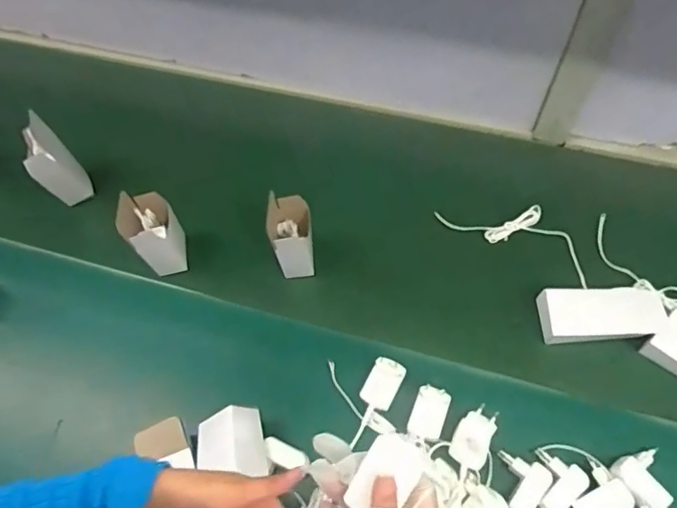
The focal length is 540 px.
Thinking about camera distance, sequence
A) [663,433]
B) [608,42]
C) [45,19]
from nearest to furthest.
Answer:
[663,433], [608,42], [45,19]

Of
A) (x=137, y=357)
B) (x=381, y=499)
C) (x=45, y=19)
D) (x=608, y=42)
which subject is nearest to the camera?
(x=381, y=499)

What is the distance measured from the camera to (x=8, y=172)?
907 mm

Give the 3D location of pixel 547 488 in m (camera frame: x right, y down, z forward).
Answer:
(0.234, 0.262, 0.603)

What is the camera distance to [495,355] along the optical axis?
0.770 meters

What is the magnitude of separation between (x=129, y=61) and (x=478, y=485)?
0.947 metres

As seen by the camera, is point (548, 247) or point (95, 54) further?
point (95, 54)

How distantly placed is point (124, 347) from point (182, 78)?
1.731 ft

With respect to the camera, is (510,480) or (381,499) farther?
(510,480)

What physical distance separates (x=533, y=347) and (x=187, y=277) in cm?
51.7

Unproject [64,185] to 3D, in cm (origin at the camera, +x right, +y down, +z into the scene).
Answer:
(-42.0, -10.5, 82.5)

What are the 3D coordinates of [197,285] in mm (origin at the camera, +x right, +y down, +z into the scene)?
(-217, 48, 826)

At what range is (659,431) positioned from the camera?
630 mm

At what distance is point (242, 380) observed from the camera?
0.781 m

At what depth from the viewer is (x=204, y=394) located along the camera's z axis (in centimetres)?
79.2

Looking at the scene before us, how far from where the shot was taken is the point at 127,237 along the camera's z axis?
2.305ft

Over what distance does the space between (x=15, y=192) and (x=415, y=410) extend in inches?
29.60

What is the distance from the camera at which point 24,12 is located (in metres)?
1.018

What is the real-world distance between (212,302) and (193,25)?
0.469 m

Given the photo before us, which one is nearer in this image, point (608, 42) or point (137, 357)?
point (608, 42)

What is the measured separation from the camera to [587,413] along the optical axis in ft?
2.150

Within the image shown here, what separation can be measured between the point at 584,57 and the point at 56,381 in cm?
88.8

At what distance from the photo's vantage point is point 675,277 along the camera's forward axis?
2.441ft
